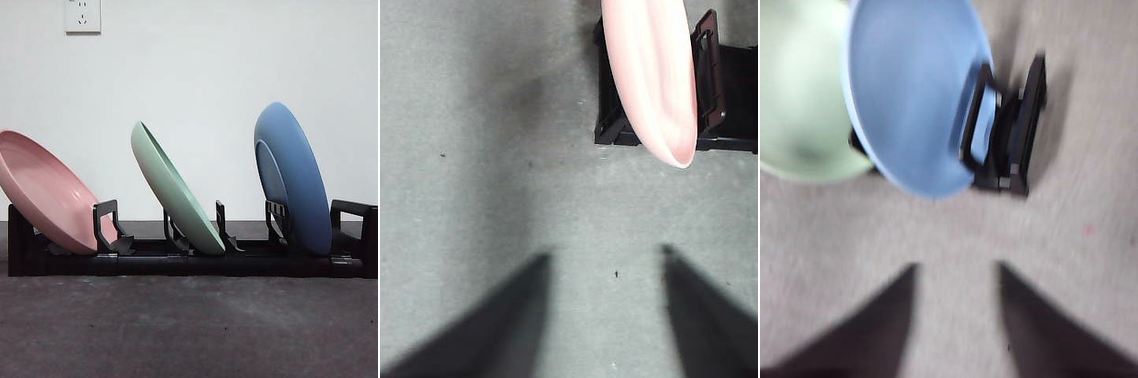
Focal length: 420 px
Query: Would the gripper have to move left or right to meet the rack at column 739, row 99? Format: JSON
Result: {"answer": "right"}
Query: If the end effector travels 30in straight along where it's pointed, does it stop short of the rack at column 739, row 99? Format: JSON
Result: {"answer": false}
